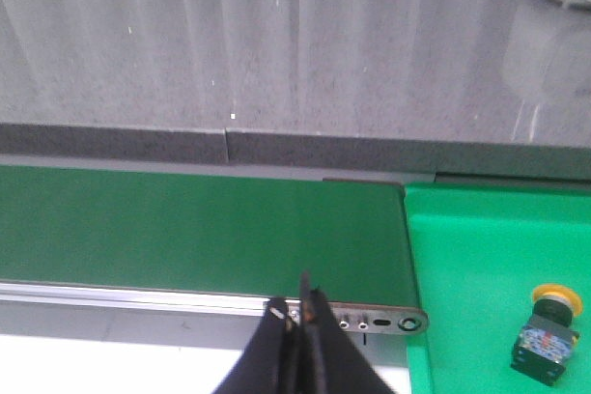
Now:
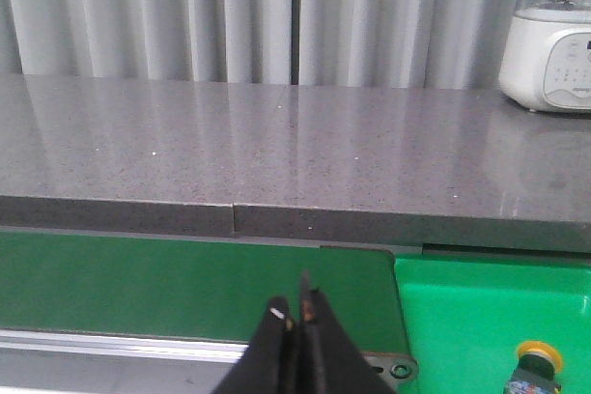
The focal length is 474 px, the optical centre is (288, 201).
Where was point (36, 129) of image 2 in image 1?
[2, 36]
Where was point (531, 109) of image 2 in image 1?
[563, 3]
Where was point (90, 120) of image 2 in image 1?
[62, 22]
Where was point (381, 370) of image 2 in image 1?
[389, 323]
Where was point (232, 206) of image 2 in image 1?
[224, 132]
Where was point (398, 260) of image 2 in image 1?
[408, 191]
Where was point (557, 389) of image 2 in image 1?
[575, 337]
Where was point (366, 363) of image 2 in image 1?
on the gripper
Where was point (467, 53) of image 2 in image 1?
out of view
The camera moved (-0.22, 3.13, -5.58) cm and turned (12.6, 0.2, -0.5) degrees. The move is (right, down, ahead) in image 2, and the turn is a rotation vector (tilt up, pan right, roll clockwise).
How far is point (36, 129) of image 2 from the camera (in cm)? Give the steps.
Same point in image 1: (2, 36)
Lens distortion: small
Without the rotation = (2, 36) rotated by (-12.6, -0.2, 0.5) degrees = (15, 144)
Parallax in x = 15 - 36 = -21 px
Pixels from centre = 15 - 288 = -273 px
Depth = (focal length × move right - pixels from centre × move ahead) / parallax = (474 × (-0.22) - (-273) × (-5.58)) / (-21) = (-104.28 - 1523.34) / (-21) = -1627.62 / (-21) = 77.5 cm
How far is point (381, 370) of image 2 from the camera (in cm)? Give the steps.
Same point in image 1: (389, 323)
Lens distortion: small
Without the rotation = (389, 323) rotated by (-12.6, -0.2, 0.5) degrees = (394, 444)
Parallax in y = 444 - 370 = 74 px
Pixels from centre = 444 - 201 = 243 px
Depth = (focal length × move down - pixels from centre × move ahead) / parallax = (474 × 3.13 - 243 × (-5.58)) / 74 = (1483.62 - (-1355.94)) / 74 = 2839.56 / 74 = 38.4 cm
